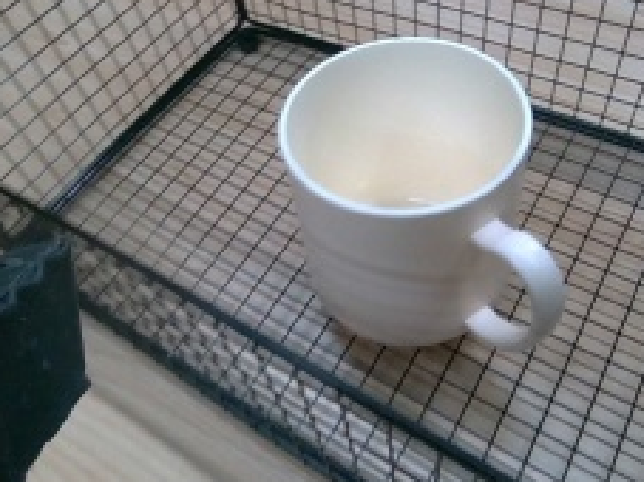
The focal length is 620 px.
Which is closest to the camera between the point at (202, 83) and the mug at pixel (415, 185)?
The mug at pixel (415, 185), it seems.
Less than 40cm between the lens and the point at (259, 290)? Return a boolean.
true
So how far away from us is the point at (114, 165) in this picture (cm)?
Roughly 34.0cm.
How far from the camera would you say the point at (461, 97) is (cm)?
Somewhere near 22.6cm.
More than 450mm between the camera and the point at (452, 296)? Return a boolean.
false
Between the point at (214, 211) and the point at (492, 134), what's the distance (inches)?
Best guess: 5.9in.
